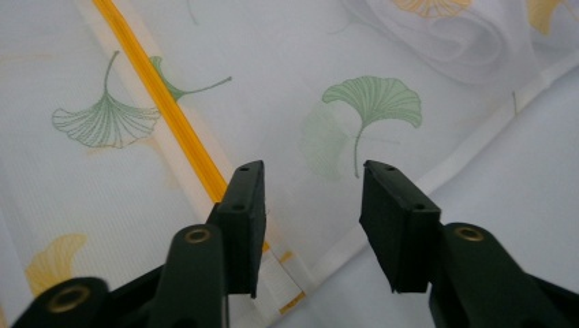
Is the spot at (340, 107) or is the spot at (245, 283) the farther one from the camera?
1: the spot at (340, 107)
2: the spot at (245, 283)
1

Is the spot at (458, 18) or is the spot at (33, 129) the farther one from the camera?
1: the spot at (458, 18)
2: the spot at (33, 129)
1

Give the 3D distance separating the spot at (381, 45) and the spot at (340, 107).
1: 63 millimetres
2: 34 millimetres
1

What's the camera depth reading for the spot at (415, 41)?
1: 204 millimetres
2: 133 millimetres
1

